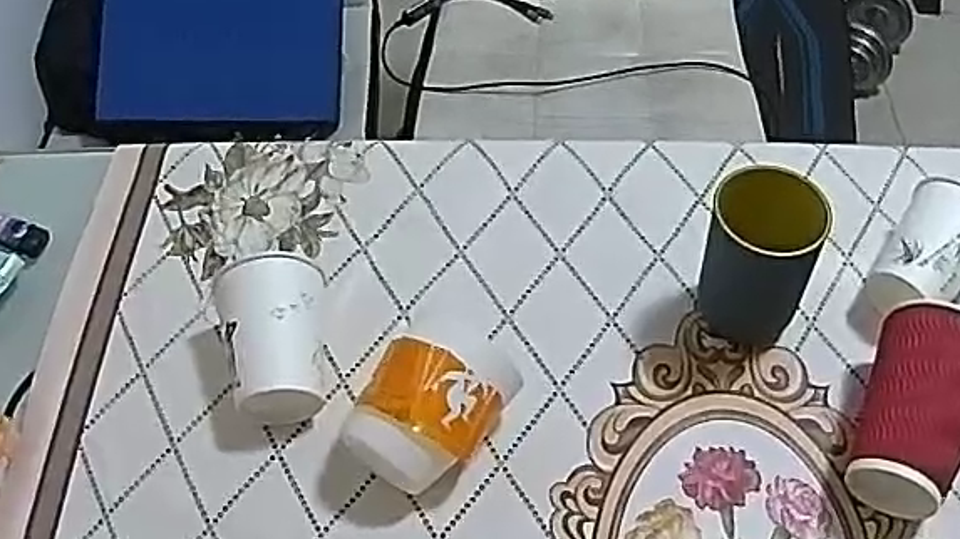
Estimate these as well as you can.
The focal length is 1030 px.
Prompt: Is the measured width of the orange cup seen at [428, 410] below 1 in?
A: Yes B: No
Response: B

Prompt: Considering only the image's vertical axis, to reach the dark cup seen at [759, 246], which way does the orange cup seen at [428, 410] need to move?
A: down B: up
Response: B

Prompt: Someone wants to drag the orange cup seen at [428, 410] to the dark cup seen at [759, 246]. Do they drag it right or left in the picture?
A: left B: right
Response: B

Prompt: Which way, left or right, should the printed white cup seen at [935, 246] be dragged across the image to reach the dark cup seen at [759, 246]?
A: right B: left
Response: B

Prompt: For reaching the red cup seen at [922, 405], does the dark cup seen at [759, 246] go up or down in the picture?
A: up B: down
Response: B

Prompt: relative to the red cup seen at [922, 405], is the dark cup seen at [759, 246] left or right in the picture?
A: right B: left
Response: B

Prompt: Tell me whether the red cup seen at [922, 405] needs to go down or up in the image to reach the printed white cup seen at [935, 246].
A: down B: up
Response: B

